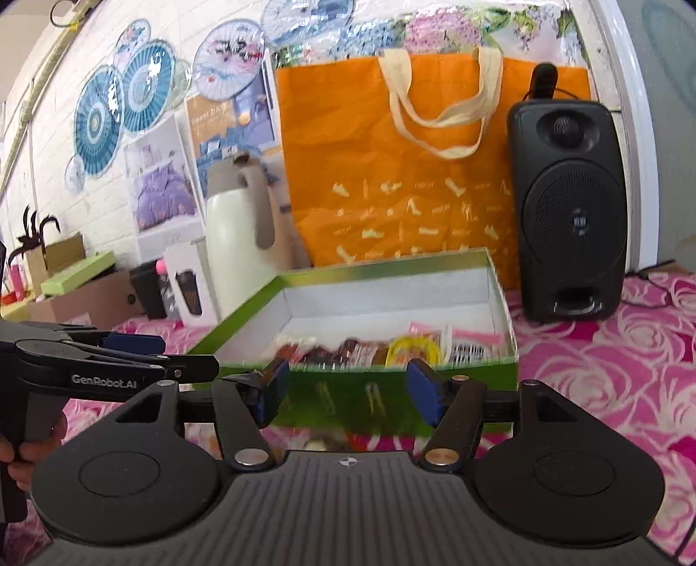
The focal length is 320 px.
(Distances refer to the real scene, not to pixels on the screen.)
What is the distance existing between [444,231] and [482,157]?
0.344 feet

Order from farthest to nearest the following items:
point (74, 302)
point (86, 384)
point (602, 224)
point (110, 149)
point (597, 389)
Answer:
point (110, 149), point (74, 302), point (602, 224), point (597, 389), point (86, 384)

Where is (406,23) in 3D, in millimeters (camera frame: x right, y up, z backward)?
(81, 365, -344)

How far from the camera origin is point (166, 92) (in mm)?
499

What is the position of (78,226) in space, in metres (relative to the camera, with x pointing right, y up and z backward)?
(-0.837, 0.173, -0.730)

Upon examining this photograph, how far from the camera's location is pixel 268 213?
38.7cm

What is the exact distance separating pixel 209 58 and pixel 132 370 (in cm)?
57.8

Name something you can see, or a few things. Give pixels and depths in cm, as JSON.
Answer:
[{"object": "snacks", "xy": [370, 348], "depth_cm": 25.3}, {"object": "box", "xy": [348, 271], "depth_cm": 40.7}]

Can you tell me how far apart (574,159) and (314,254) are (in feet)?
1.081

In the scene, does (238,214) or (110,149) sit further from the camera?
(110,149)

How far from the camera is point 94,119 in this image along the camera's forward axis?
583 mm

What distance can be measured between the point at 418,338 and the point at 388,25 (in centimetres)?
42.3

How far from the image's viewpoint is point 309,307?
0.444 meters

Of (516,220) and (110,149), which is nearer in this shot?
(516,220)

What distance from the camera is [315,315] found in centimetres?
44.6

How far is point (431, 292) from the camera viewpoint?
38.4cm

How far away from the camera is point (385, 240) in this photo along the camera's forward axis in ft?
1.324

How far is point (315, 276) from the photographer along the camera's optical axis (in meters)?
0.424
